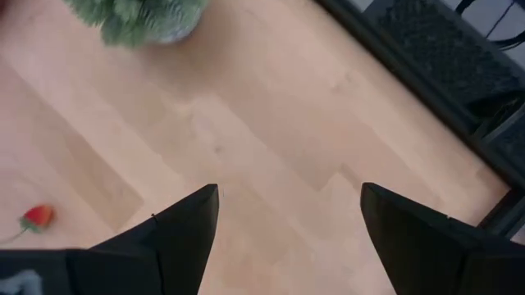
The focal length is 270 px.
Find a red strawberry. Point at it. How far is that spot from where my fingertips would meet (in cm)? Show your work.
Where the fingertips would meet: pixel (291, 195), depth ≈ 10.9 cm
Red strawberry: pixel (35, 220), depth ≈ 29.0 cm
Ahead = object depth - fingertip depth = 29.0 - 10.9 = 18.1 cm
Right of the fingertips ≈ -26.2 cm
Down from the fingertips ≈ 5.9 cm
Total distance = √(ahead² + right² + down²) = √(18.1² + (-26.2)² + 5.9²) = 32.4 cm
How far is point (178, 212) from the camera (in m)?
0.078
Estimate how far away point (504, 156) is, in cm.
29.7
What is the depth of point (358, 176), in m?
0.310
